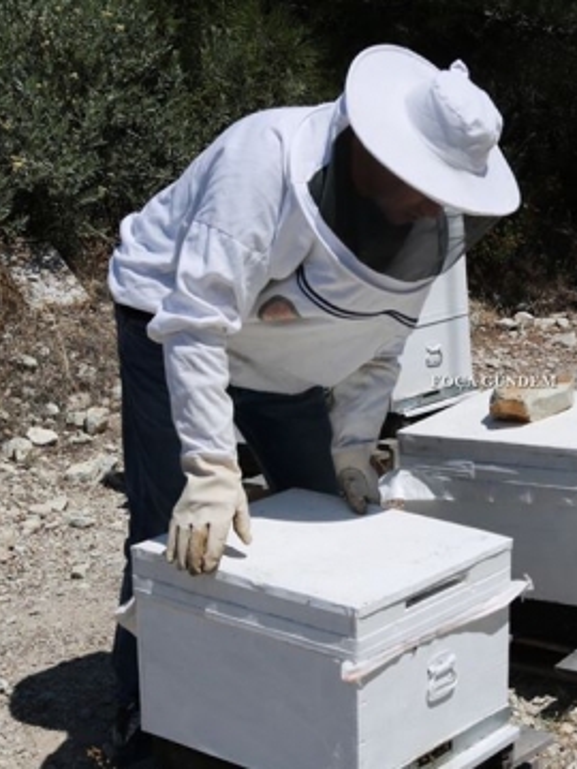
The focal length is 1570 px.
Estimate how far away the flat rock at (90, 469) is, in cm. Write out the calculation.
Edge pixels: (65, 478), (117, 460)
Physical span ≈ 19.3 cm
Apparent span = √((117 - 65)² + (478 - 460)²) = 55 px
Depth = focal length × physical span / apparent span = 1570 × 19.3 / 55 = 550.9 cm
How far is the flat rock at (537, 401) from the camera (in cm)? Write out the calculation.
Edge pixels: (489, 406), (574, 401)
Physical span ≈ 20.7 cm
Apparent span = √((574 - 489)² + (406 - 401)²) = 85 px
Depth = focal length × physical span / apparent span = 1570 × 20.7 / 85 = 382.3 cm
